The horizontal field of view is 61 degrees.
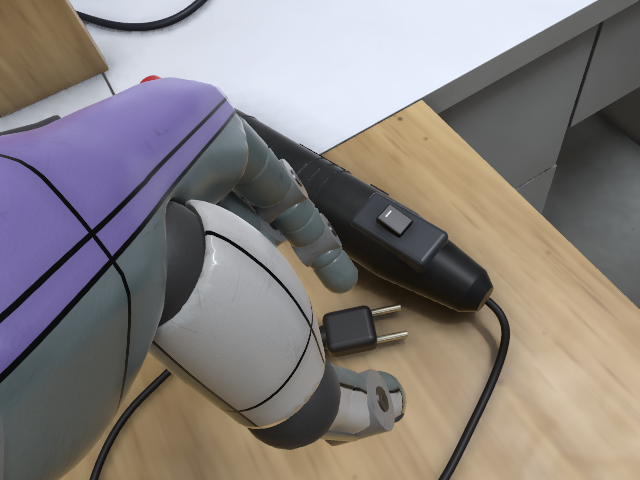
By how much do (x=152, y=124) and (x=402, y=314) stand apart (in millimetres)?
211

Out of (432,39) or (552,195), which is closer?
(432,39)

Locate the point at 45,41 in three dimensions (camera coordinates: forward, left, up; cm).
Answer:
(39.7, 20.0, 14.5)

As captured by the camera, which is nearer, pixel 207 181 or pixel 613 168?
pixel 207 181

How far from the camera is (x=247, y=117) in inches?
12.94

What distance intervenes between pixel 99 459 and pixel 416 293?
0.594ft

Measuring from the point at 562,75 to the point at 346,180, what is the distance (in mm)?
276

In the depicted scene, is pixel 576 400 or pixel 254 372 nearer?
pixel 254 372

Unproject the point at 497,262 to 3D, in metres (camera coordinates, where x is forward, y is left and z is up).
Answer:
(0.293, -0.095, -0.012)

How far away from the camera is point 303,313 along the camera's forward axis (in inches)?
4.09

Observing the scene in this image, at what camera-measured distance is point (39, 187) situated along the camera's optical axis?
68mm

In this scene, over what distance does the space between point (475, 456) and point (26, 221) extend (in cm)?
23.2

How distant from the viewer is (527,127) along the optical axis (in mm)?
492

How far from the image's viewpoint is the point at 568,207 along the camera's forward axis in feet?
3.804

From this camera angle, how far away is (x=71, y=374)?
6.3cm

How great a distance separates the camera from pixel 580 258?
286mm

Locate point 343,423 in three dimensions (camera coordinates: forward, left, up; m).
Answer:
(0.132, -0.006, -0.045)

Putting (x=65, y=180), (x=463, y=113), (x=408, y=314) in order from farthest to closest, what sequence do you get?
(x=463, y=113)
(x=408, y=314)
(x=65, y=180)

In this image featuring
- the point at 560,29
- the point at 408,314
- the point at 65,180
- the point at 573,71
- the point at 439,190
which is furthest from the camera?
the point at 573,71

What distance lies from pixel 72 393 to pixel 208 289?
29 millimetres

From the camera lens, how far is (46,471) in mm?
64

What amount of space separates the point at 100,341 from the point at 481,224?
0.268 metres

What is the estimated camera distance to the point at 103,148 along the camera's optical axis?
8.2 centimetres
